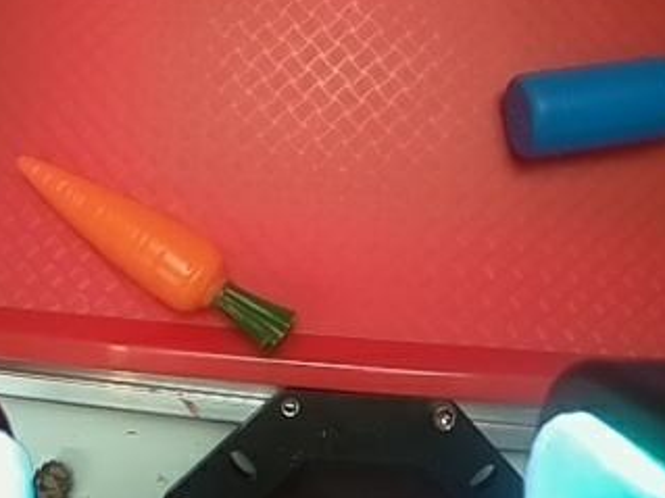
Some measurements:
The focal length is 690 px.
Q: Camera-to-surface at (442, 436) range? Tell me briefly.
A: Close to 27.7 cm.
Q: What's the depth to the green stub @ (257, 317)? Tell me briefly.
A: 27.5 cm from the camera.
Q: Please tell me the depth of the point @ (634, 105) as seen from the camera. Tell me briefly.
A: Approximately 26.8 cm.
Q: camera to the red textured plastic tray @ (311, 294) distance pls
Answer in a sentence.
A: The camera is 29.0 cm from the red textured plastic tray @ (311, 294).
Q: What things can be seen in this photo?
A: A toy carrot, a blue cylindrical object, a red textured surface with a raised edge, and parts of a black gripper with bright cyan tips.
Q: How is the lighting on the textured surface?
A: It is uneven, with a bright shiny patch of reflected light near the top.
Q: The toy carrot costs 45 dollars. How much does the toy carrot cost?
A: The toy carrot costs 45 dollars.
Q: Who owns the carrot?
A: Can't tell from the photo.
